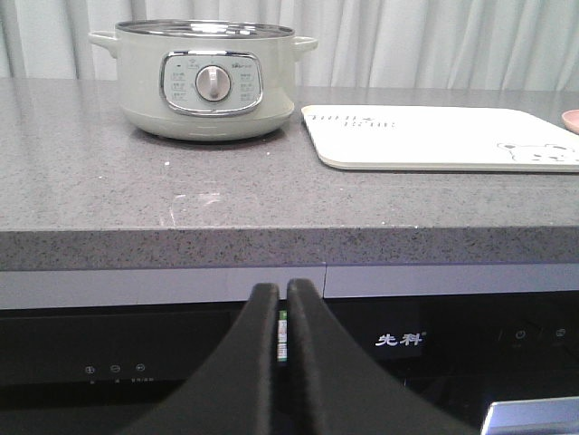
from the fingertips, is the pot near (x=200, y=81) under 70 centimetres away Yep
